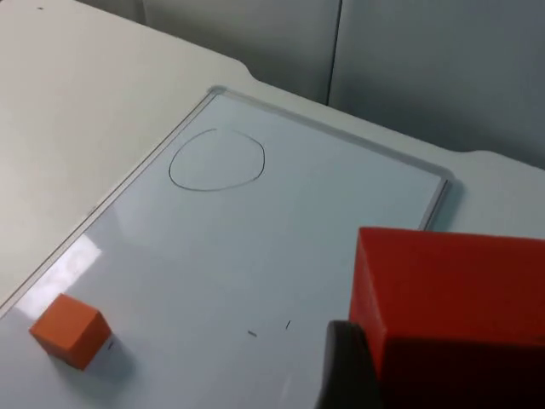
Compute the norm of the vector from the red cube at (450, 314) to the surface at (518, 222). Use centimeters.
Answer:
approximately 65.7 cm
How far is the red cube at (450, 314) from where the picture was taken, in centimeters?
Answer:
approximately 9.5 cm
quick check: the surface at (436, 95) or the surface at (20, 377) closer to cam?
Answer:
the surface at (20, 377)
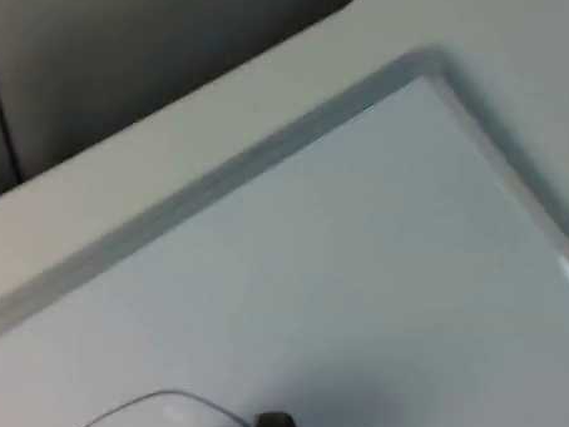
Compute the norm of the vector from the surface at (349, 349) to the surface at (498, 425). Use centimeters.
Answer:
approximately 9.4 cm
How far is the surface at (247, 53) from where the picture was taken, in centimeters?
Answer:
approximately 62.0 cm
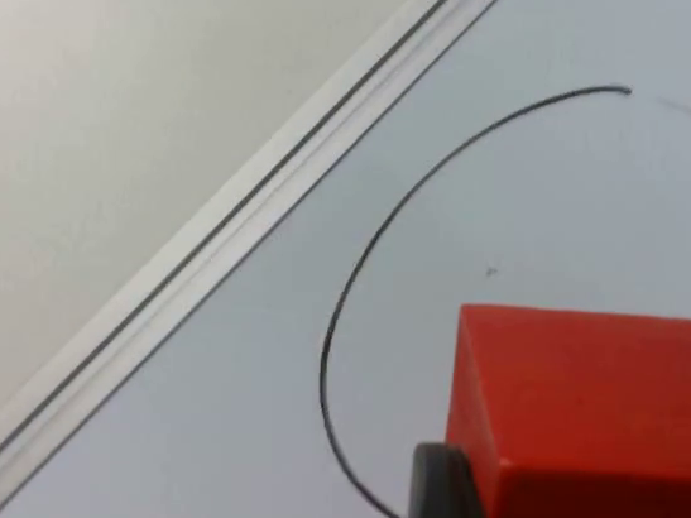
Compute the norm of the vector from the red cube at (598, 425) to the surface at (428, 214). Use centimeters.
Answer:
approximately 12.4 cm
How far is the red cube at (598, 425) from where the picture was taken, in centimeters?
Answer:
approximately 8.9 cm
